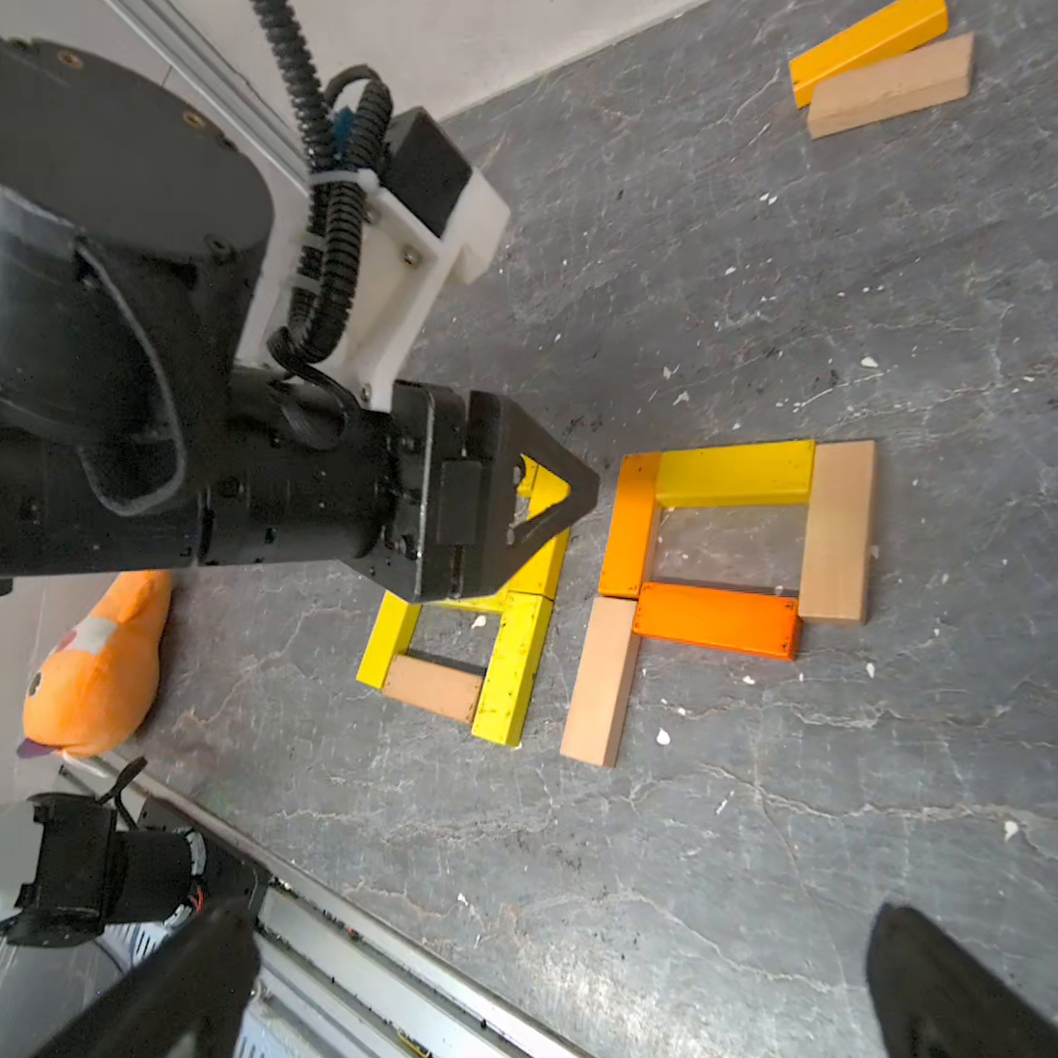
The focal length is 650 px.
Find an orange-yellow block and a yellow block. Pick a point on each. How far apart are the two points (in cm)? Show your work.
Orange-yellow block: at (735, 622), depth ≈ 34.1 cm
Yellow block: at (754, 474), depth ≈ 36.2 cm
Gap in the image plane ≈ 7.8 cm
Depth gap = 36.2 − 34.1 = 2.1 cm
Distance = √(gap in the image plane² + depth gap²) = √(7.8² + 2.1²) = 8.1 cm
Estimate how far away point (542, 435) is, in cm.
25.0
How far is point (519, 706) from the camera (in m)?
0.403
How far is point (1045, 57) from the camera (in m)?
0.362
